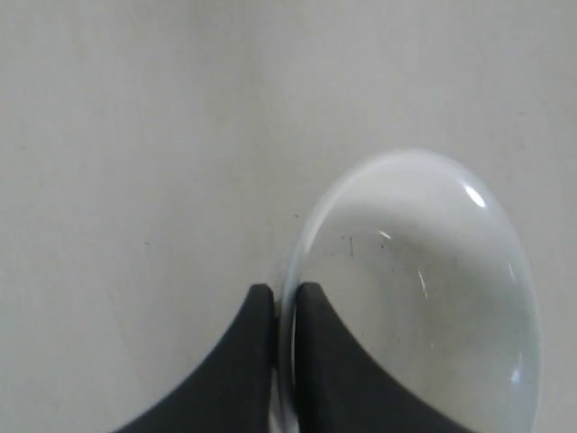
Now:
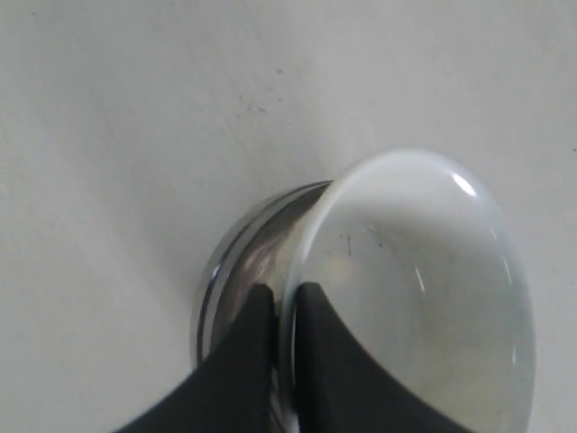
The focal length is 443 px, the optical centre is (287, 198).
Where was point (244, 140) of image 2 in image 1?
hidden
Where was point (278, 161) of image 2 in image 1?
hidden
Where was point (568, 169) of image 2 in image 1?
out of view
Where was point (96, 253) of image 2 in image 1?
out of view
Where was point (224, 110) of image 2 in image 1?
hidden
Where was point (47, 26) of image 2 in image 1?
[155, 260]
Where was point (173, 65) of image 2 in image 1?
hidden
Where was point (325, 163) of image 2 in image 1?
hidden
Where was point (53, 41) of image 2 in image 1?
[159, 274]
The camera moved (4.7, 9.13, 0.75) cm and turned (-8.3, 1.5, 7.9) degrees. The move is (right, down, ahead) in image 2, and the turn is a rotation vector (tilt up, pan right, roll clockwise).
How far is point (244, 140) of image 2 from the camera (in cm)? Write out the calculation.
Match in image 1: hidden, so can't triangulate
Depth by eye ≈ 25.7 cm
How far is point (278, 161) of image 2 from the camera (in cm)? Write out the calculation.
Match in image 1: hidden, so can't triangulate
Depth by eye ≈ 26.5 cm
